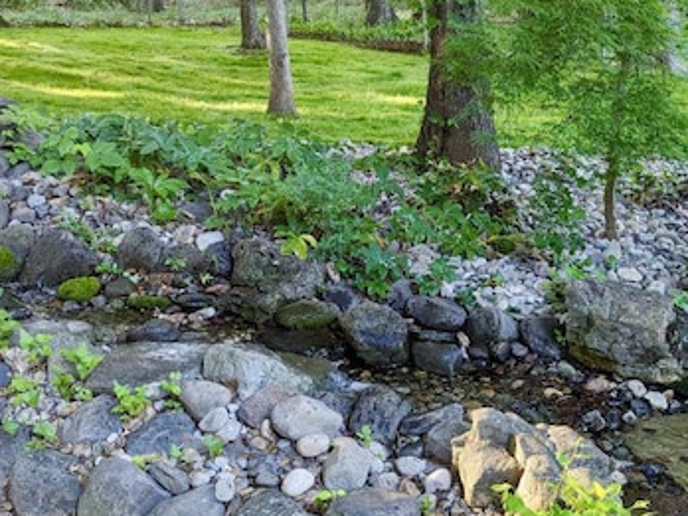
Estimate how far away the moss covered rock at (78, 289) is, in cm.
425.8
